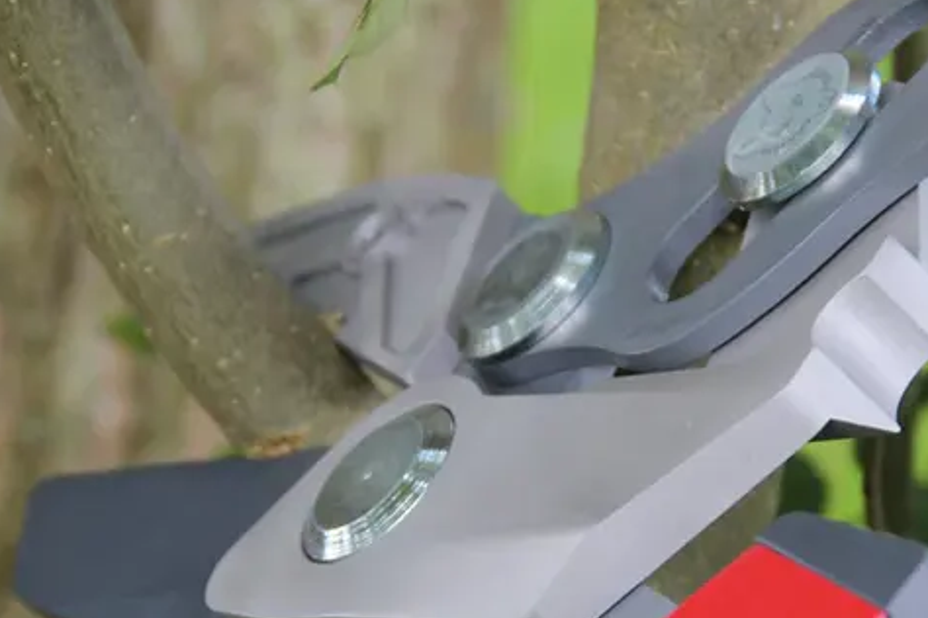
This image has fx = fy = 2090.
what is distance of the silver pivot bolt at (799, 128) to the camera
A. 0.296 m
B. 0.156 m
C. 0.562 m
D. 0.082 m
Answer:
A. 0.296 m
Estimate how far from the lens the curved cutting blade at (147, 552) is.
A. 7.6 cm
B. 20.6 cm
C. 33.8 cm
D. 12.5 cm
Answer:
C. 33.8 cm
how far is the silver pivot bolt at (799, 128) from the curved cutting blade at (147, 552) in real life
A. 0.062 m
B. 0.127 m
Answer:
B. 0.127 m
